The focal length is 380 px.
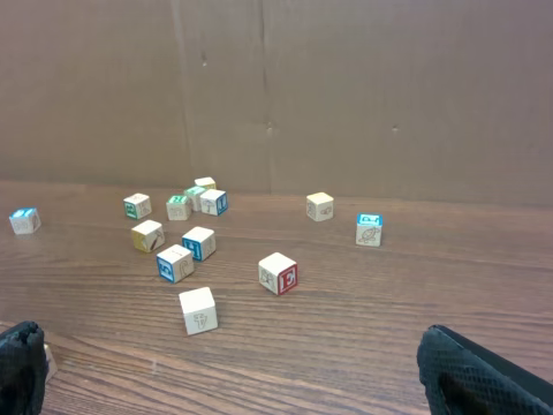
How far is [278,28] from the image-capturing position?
54.6 cm

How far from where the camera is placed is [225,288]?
16.49 inches

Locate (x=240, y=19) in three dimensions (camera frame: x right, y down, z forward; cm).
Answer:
(-5.5, -28.1, 55.1)

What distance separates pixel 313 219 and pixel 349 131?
0.149m

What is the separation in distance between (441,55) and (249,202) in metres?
0.348

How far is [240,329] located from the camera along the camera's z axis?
0.360 m

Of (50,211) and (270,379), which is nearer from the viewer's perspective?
(270,379)

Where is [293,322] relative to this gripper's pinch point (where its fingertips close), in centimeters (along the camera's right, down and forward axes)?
(2.5, 7.8, 27.5)

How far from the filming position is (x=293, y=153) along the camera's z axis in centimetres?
62.6

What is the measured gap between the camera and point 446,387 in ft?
0.287

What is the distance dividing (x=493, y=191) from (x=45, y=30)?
80.1 cm

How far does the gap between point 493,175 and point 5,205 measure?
0.833 meters

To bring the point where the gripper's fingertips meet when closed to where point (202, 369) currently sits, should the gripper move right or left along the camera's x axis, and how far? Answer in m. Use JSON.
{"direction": "left", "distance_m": 0.055}

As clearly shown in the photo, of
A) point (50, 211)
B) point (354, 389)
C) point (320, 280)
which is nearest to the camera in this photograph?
point (354, 389)

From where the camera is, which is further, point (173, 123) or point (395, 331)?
point (173, 123)

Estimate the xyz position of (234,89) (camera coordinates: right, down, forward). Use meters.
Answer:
(-0.069, -0.191, 0.599)

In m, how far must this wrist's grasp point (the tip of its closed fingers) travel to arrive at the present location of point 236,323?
0.287

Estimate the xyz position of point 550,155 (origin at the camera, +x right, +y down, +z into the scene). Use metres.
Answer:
(0.374, -0.072, 0.547)

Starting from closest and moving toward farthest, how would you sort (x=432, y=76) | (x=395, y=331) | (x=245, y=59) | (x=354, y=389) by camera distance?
(x=354, y=389), (x=395, y=331), (x=432, y=76), (x=245, y=59)

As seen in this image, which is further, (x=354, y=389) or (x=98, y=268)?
(x=98, y=268)

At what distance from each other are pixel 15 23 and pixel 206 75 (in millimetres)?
400

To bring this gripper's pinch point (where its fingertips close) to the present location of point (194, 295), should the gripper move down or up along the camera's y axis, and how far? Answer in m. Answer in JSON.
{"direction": "down", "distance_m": 0.052}

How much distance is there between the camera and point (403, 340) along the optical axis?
345mm

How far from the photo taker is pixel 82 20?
609mm

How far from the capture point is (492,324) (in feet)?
1.190

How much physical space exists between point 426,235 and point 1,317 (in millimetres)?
519

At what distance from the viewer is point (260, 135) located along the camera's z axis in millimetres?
624
